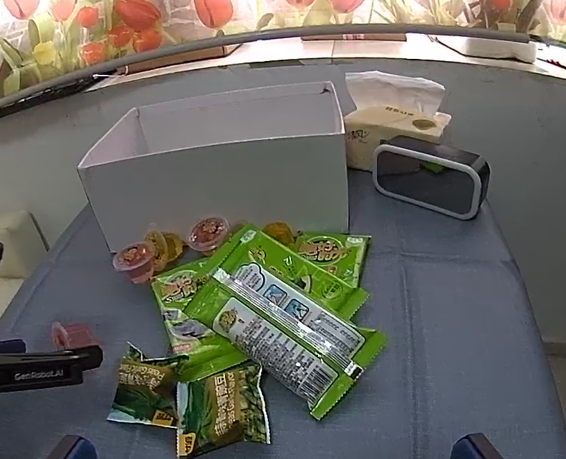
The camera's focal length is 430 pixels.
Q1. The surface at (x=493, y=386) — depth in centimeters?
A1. about 29 centimeters

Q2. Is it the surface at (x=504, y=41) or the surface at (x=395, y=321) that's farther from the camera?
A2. the surface at (x=504, y=41)

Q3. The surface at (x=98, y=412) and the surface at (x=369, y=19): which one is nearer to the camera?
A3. the surface at (x=98, y=412)

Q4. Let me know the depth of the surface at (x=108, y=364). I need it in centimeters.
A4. about 35 centimeters

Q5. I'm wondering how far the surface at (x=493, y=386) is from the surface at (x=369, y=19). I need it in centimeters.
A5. about 59 centimeters

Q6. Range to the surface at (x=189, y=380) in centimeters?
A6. about 32 centimeters

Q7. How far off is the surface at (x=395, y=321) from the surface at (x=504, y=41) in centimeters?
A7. about 63 centimeters

